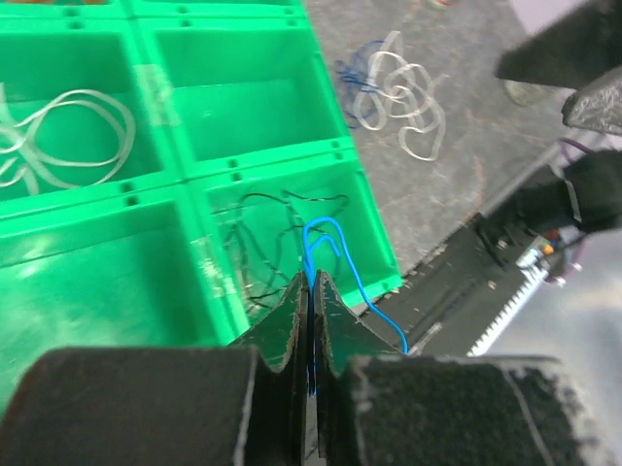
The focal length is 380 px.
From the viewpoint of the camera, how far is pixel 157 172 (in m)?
0.245

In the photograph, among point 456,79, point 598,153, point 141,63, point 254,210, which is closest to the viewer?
point 141,63

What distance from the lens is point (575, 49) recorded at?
219 millimetres

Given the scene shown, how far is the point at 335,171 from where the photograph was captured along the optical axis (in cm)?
33.4

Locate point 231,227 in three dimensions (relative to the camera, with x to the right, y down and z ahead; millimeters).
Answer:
(-75, -5, 335)

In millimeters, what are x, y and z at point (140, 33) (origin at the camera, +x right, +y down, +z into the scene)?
(-121, -137, 258)

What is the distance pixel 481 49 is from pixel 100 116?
524 mm

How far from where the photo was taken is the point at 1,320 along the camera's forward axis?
254 mm

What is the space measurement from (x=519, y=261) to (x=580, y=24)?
33.4 cm

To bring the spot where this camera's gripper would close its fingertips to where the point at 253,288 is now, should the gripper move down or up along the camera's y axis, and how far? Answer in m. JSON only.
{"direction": "down", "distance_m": 0.028}

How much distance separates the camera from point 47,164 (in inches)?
11.16

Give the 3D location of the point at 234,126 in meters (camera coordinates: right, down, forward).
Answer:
(-0.078, -0.101, 0.359)

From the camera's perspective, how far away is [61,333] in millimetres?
267

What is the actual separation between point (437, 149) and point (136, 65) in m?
0.352

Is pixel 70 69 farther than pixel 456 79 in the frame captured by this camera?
No

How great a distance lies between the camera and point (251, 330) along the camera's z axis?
0.093 metres

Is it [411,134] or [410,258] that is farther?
[411,134]

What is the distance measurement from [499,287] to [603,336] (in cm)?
21.1

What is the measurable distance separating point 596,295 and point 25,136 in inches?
27.52

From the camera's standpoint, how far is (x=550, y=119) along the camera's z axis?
60.4cm

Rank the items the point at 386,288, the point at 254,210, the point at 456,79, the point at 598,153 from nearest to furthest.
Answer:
the point at 386,288 → the point at 254,210 → the point at 598,153 → the point at 456,79

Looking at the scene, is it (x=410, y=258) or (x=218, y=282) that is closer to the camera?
(x=218, y=282)

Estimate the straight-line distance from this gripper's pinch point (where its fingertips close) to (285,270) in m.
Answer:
0.203

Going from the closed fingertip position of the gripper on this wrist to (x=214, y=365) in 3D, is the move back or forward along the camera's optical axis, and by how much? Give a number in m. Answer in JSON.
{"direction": "back", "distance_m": 0.110}

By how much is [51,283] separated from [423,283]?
34.2cm

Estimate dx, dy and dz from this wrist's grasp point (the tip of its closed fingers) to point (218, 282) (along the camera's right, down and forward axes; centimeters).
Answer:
(-6.2, 1.2, 9.7)

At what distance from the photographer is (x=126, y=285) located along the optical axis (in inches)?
11.48
